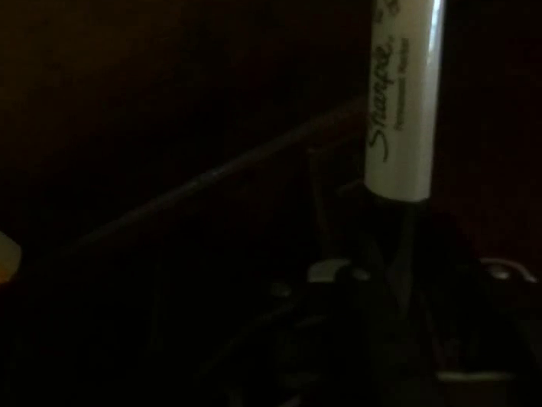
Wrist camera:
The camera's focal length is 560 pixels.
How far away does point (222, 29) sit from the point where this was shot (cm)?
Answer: 32
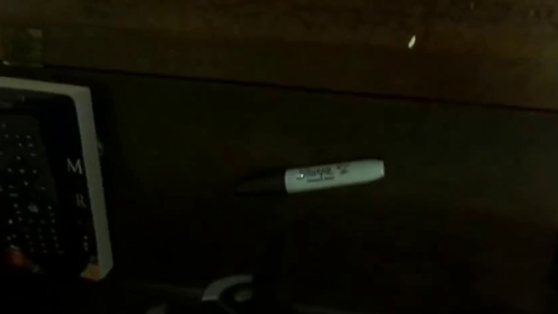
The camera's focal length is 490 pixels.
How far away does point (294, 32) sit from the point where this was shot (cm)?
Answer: 41
